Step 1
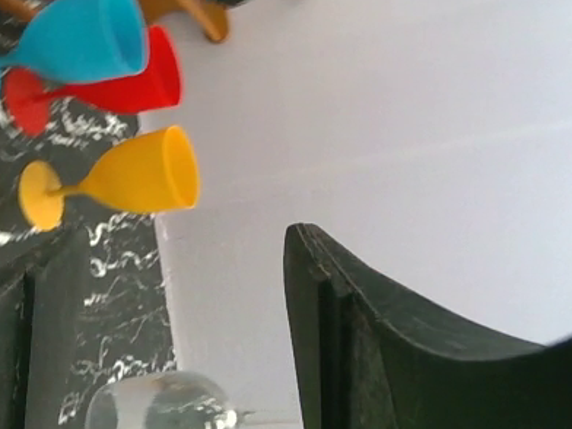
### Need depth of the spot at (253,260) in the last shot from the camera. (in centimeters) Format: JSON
{"answer_cm": 87.0}

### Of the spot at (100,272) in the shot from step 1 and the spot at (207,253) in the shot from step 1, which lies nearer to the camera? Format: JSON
{"answer": "spot at (100,272) in the shot from step 1"}

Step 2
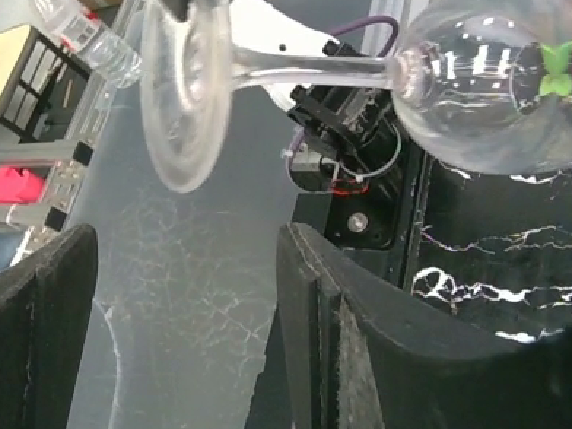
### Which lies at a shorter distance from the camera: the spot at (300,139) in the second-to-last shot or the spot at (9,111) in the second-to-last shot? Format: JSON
{"answer": "spot at (9,111) in the second-to-last shot"}

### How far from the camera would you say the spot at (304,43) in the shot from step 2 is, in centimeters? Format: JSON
{"answer_cm": 46.2}

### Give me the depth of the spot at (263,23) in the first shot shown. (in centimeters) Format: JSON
{"answer_cm": 85.4}

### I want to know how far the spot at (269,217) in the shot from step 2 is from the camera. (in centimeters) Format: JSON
{"answer_cm": 63.2}

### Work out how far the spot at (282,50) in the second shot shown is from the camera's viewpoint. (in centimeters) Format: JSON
{"answer_cm": 46.4}

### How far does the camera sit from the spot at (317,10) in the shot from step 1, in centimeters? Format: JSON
{"answer_cm": 84.1}

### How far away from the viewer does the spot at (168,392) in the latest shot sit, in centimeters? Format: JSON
{"answer_cm": 60.3}

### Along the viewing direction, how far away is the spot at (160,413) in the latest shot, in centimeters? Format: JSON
{"answer_cm": 59.8}

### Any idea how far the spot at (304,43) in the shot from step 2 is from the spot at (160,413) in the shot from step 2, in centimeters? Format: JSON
{"answer_cm": 39.8}

